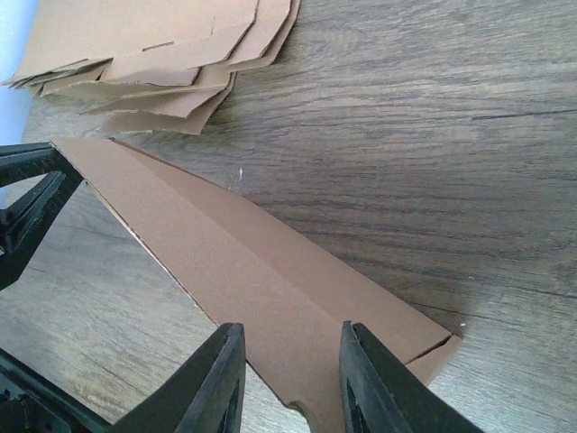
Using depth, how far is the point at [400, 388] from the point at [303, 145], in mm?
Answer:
246
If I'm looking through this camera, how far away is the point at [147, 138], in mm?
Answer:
405
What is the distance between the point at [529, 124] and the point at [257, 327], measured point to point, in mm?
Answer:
204
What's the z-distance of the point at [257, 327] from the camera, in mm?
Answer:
107
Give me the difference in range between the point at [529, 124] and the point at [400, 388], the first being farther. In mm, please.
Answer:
147
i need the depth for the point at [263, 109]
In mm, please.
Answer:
321
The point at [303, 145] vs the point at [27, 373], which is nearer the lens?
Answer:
point at [303, 145]
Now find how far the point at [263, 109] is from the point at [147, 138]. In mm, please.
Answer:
164
